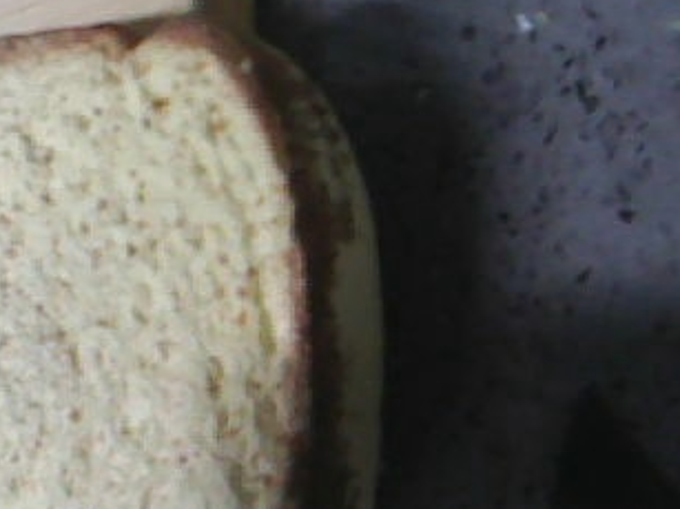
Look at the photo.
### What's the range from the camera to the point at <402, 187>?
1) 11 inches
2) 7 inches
2)

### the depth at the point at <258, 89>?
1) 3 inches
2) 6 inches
2)

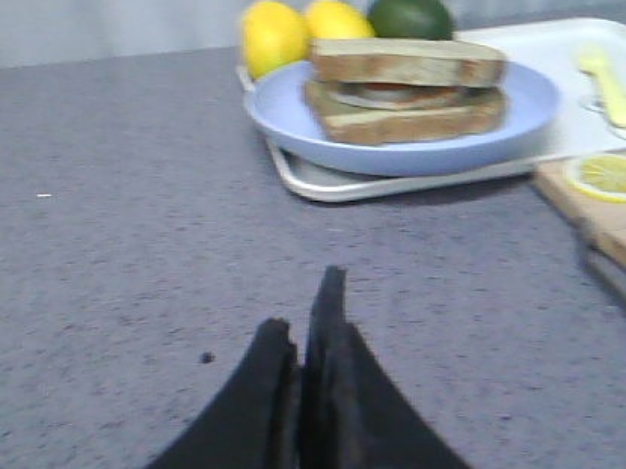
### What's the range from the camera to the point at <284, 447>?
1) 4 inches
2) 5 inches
1)

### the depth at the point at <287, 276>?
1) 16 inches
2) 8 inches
1)

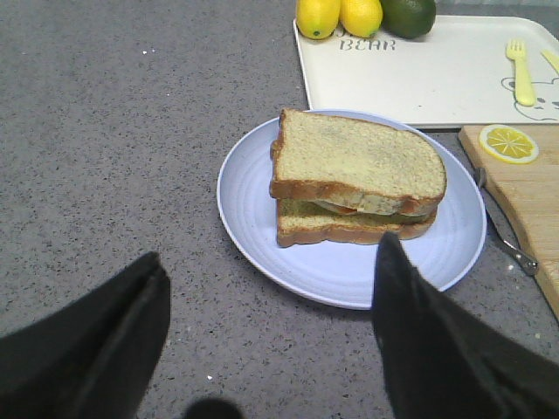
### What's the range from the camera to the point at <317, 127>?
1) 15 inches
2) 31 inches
1)

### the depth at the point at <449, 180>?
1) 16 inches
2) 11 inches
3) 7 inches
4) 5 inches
1)

